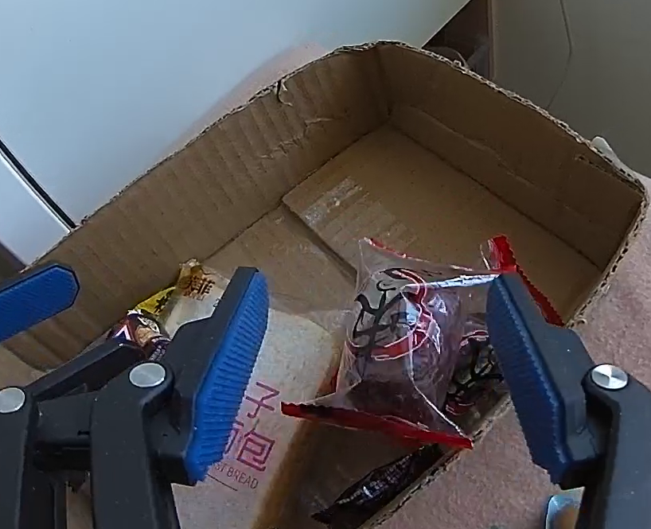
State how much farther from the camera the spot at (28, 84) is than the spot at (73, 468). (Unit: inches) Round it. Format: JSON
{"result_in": 6}
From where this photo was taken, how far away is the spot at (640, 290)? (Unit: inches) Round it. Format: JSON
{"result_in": 8}
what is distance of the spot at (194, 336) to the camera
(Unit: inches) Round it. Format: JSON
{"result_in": 4}
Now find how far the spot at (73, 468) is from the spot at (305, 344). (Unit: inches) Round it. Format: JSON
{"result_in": 4}
